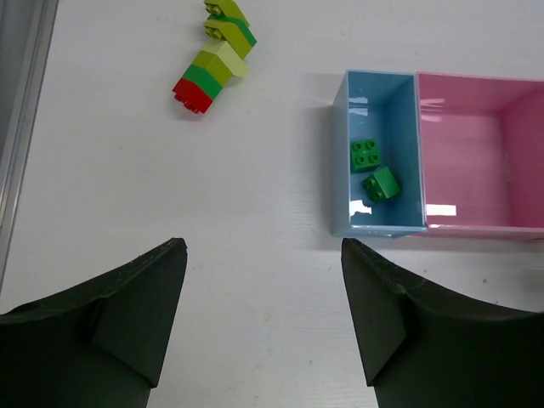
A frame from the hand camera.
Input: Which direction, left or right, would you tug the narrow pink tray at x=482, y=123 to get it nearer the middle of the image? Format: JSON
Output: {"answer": "left"}
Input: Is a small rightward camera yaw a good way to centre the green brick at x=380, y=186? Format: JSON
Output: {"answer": "yes"}
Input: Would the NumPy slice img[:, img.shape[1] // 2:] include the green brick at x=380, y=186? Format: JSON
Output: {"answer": "yes"}
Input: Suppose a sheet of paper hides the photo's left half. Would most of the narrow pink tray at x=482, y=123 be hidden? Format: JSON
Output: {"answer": "no"}
